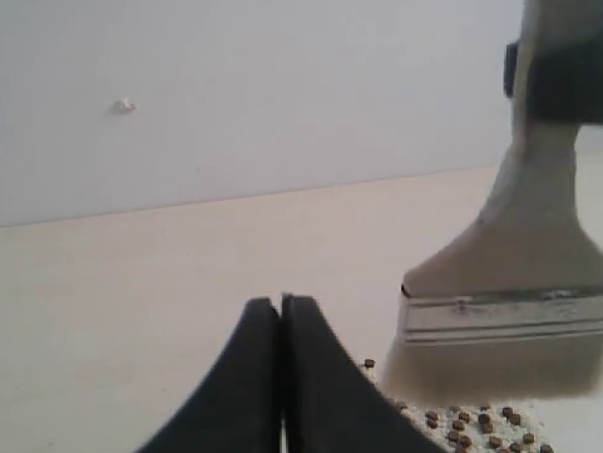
### Of the spot at (164, 202) and the spot at (87, 93), which has the smaller depth?
Looks like the spot at (87, 93).

### Of the spot at (354, 137) and the spot at (34, 211), which has the smaller depth?
Looks like the spot at (34, 211).

### Of the spot at (365, 252) and the spot at (275, 193), which has the smaller depth?
Looks like the spot at (365, 252).

### Any idea how far the spot at (34, 211) is from the spot at (275, 193)? Roughly is fine.
About 28 cm.

### How far is the spot at (365, 252) from the spot at (164, 202)? Roughly is fine.
About 25 cm.

### What's the camera depth reading for the spot at (177, 382)? Roughly is fine.
Close to 45 cm.

### Distance from the spot at (177, 382) to the spot at (354, 137)? Roughly is fine.
I'd say 44 cm.

